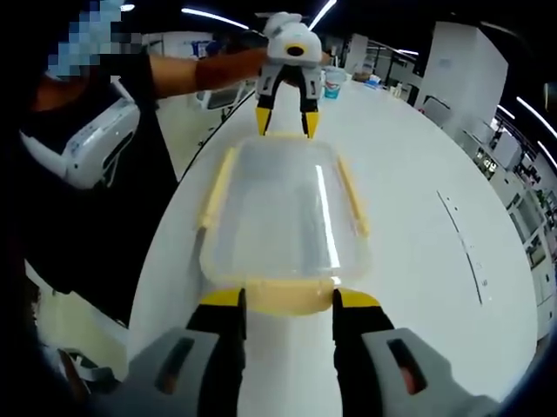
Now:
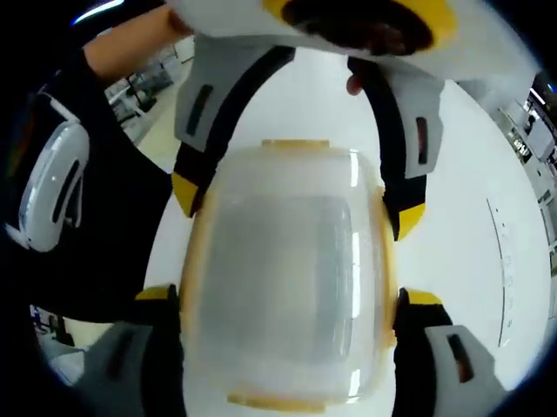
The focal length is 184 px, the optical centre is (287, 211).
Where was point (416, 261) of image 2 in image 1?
[375, 224]
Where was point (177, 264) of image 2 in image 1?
[188, 228]
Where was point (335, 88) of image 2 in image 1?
hidden
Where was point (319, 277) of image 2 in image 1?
[303, 230]
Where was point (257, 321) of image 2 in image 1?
[257, 264]
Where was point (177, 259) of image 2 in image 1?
[187, 224]
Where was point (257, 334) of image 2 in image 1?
[257, 274]
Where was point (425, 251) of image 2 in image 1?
[381, 218]
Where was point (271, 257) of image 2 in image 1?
[266, 219]
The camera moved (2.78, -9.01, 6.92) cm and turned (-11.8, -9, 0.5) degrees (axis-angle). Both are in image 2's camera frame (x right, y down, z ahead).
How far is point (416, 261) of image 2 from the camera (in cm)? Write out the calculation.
In image 1: (375, 224)
Lens distortion: too large to triangulate
Depth: about 16.8 cm
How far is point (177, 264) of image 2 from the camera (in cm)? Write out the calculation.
In image 1: (188, 228)
Lens distortion: too large to triangulate
Depth: about 18.7 cm
